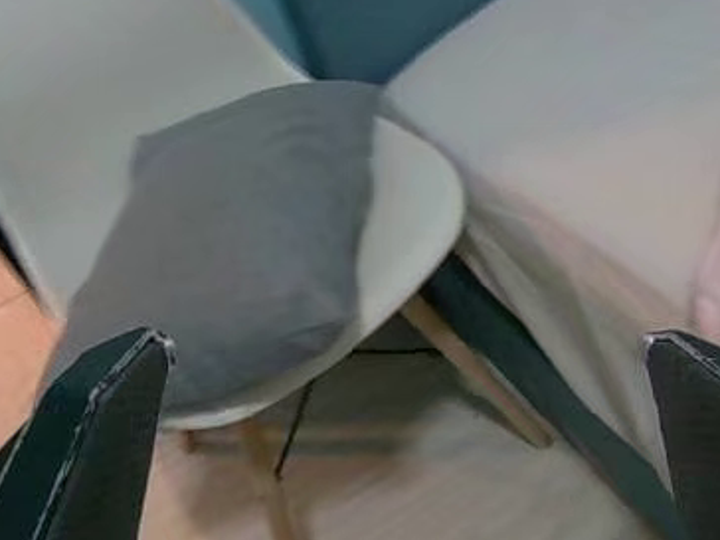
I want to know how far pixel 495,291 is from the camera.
Approx. 82.7 cm.
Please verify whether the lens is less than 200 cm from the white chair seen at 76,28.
Yep.
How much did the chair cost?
I can't tell the chair's price from a photo.
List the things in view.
Chair, grey cushion, pale cloth, floor, gripper fingers
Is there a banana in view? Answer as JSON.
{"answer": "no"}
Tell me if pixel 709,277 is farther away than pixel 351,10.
Nope.
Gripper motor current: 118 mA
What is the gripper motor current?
118 mA
